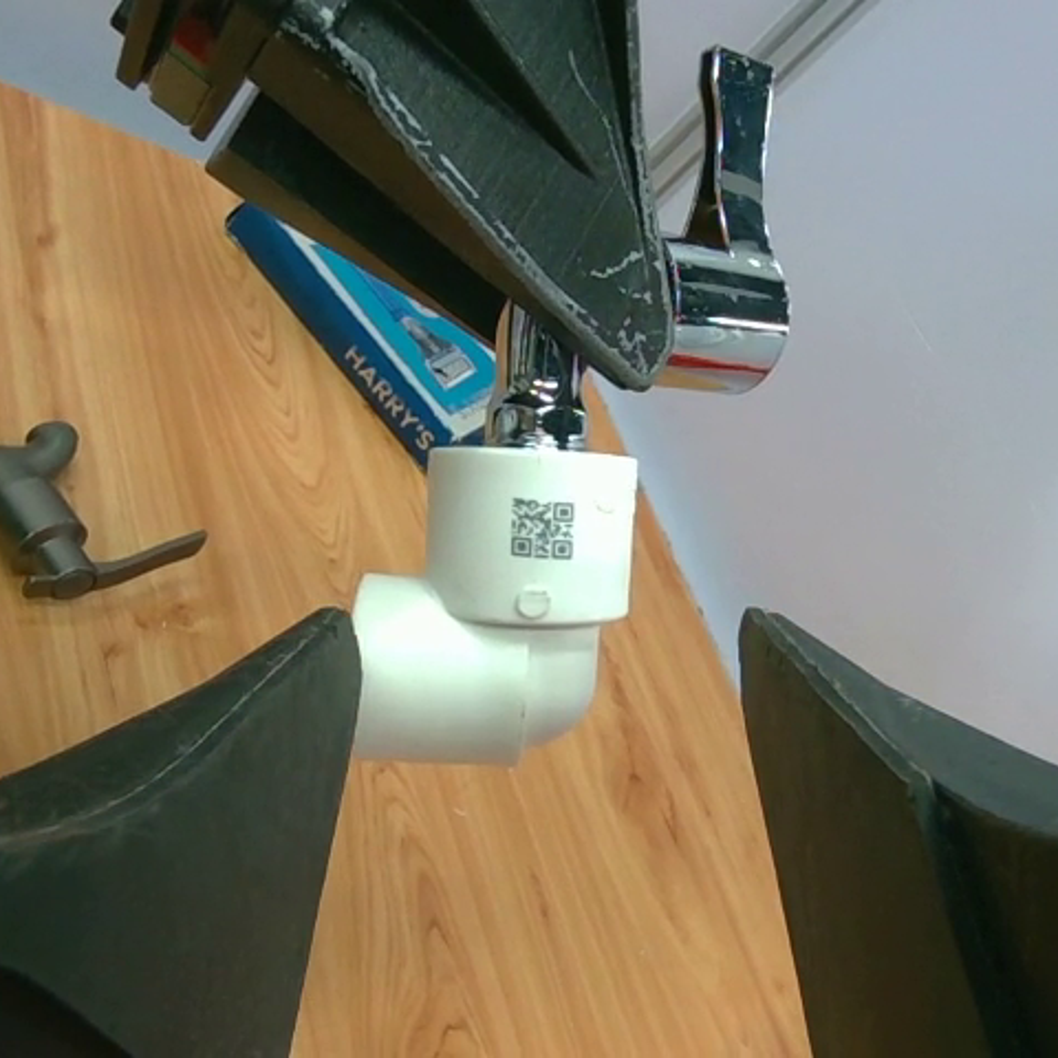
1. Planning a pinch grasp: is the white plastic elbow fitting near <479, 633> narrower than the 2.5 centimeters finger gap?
no
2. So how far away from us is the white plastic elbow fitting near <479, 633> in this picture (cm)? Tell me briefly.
The camera is 15.7 centimeters from the white plastic elbow fitting near <479, 633>.
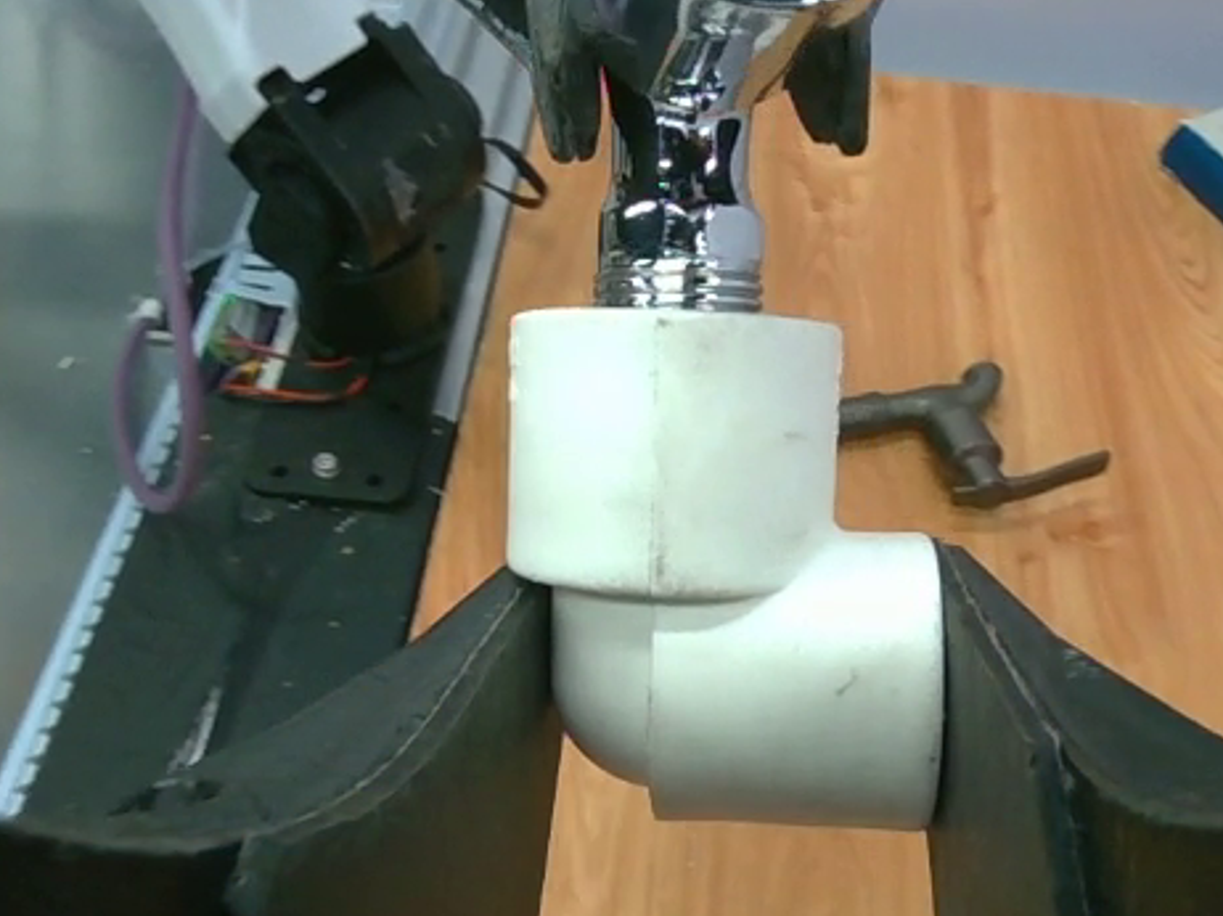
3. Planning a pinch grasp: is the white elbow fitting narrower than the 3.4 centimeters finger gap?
no
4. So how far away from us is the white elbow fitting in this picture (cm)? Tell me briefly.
The camera is 11.7 centimeters from the white elbow fitting.
